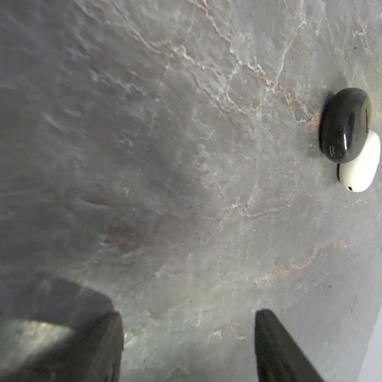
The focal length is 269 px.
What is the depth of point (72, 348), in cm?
8.8
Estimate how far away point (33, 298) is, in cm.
7.6
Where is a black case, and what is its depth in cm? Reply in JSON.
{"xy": [343, 124], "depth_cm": 17.6}
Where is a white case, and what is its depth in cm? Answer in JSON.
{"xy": [360, 167], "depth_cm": 21.8}
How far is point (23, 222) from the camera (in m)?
0.07
